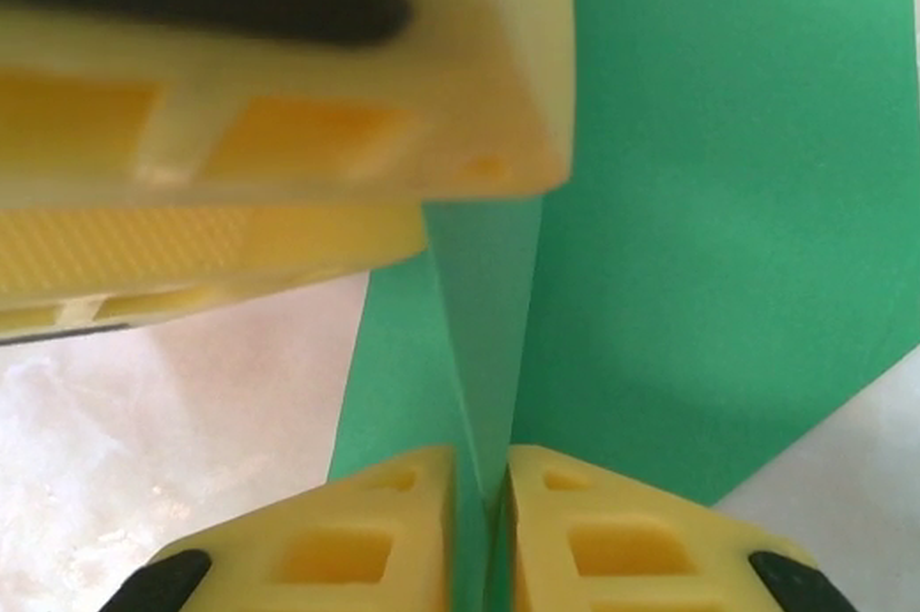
Prompt: Relative move from jaws to the green paper @ (731, 260), in centimeters?
Response: 4.4 cm to the right, then 1.2 cm up, then 3.8 cm forward.

